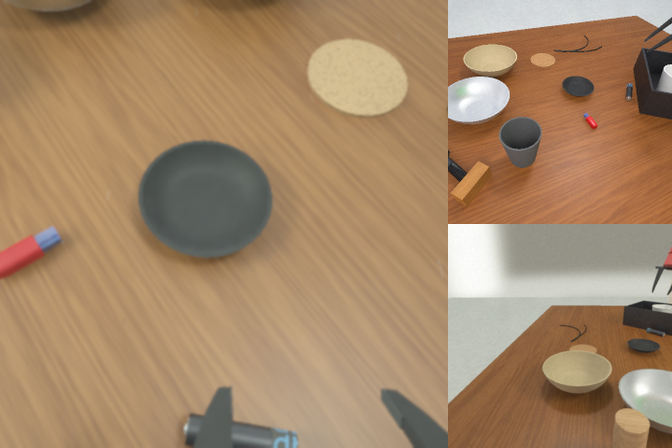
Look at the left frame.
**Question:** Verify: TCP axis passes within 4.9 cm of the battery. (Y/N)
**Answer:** N

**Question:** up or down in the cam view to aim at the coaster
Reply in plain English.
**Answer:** Up, in the camera frame.

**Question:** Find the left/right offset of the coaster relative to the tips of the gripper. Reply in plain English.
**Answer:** Roughly 9.4 cm right.

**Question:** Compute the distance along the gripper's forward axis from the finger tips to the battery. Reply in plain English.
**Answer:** About 10.9 cm along the axis.

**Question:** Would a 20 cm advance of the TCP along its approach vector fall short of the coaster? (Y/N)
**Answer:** Y

